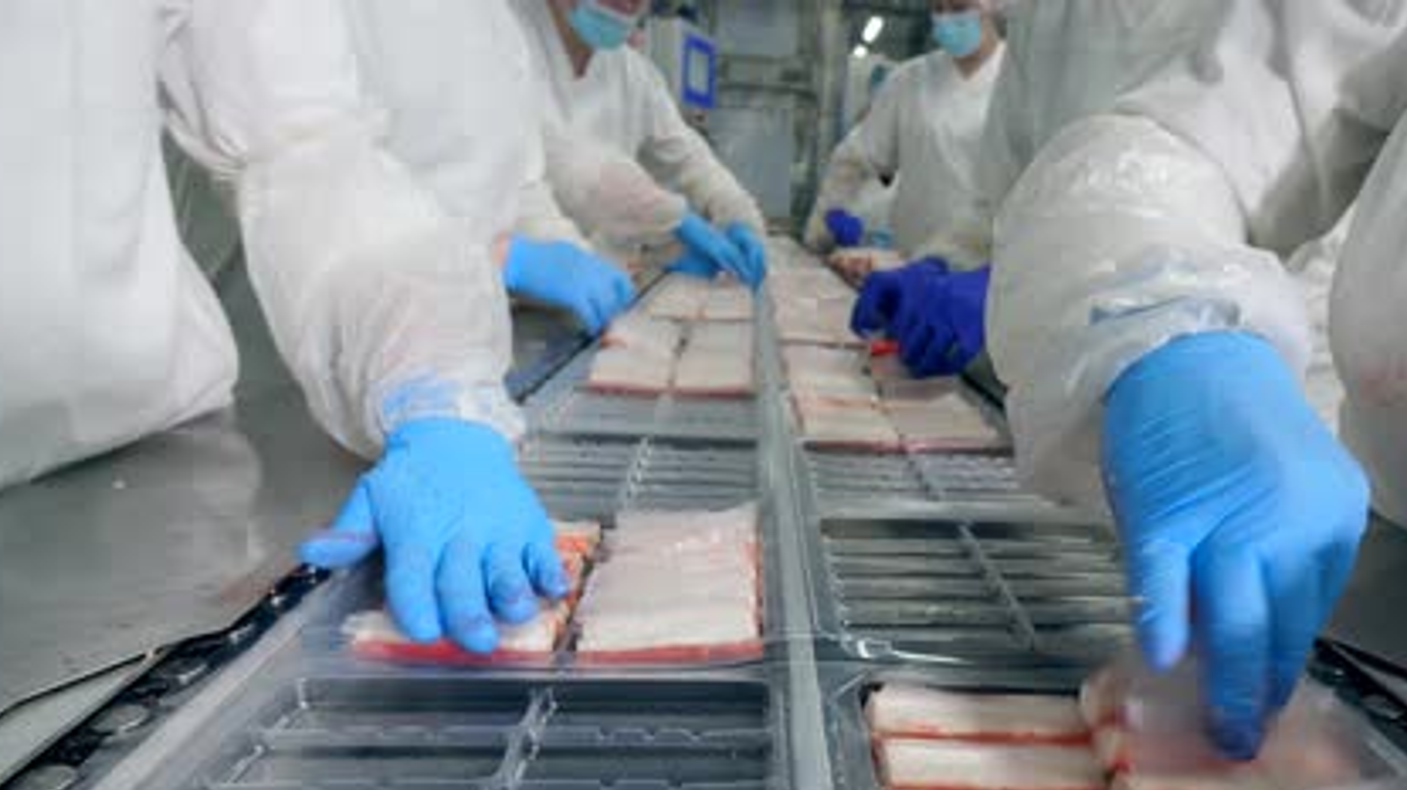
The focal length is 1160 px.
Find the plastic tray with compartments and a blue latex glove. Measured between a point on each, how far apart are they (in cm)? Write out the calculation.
Plastic tray with compartments: at (967, 588), depth ≈ 61.8 cm
Blue latex glove: at (1229, 520), depth ≈ 46.7 cm
Offset in the image plane ≈ 9.4 cm
Depth offset = 61.8 − 46.7 = 15.1 cm
Straight-line distance = √(offset in the image plane² + depth offset²) = √(9.4² + 15.1²) = 17.8 cm
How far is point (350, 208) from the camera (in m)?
0.74
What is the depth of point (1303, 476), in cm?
46.8
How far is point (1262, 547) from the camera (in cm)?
45.5
